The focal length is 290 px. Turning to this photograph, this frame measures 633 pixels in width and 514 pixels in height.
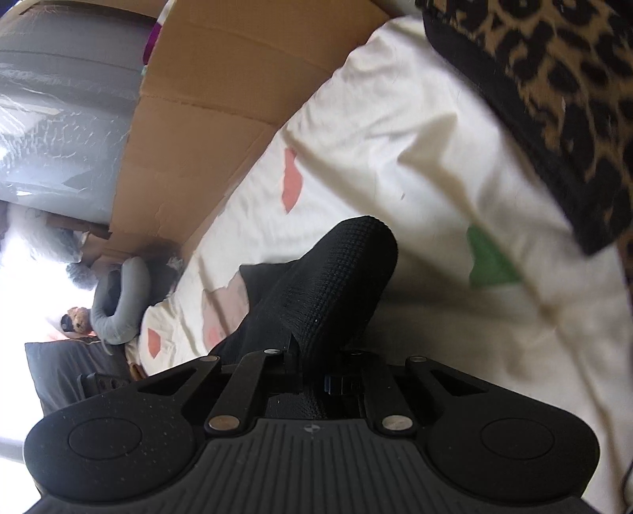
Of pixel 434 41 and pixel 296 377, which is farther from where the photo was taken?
pixel 434 41

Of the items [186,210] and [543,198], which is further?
[186,210]

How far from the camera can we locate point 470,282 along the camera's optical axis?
0.146 m

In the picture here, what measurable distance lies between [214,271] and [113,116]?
1.185ft

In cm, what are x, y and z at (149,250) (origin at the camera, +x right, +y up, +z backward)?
(-48.9, 5.6, -77.0)

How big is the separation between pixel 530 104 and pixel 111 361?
40.59 inches

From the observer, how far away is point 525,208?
0.128m

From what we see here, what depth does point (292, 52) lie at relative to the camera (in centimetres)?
26.8

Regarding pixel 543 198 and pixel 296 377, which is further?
pixel 543 198

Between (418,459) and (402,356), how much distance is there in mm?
139

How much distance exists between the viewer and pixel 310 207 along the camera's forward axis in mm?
290

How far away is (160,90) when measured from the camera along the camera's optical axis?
0.927 ft

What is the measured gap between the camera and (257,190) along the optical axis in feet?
1.324

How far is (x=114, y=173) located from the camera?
1.674 ft

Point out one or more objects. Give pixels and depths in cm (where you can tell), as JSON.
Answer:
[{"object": "grey neck pillow", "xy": [119, 301], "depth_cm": 69.8}, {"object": "leopard-print garment", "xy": [554, 91]}]

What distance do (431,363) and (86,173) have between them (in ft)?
2.374

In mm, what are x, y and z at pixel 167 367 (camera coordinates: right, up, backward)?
(-356, -234, -621)

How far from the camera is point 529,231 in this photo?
4.91 inches
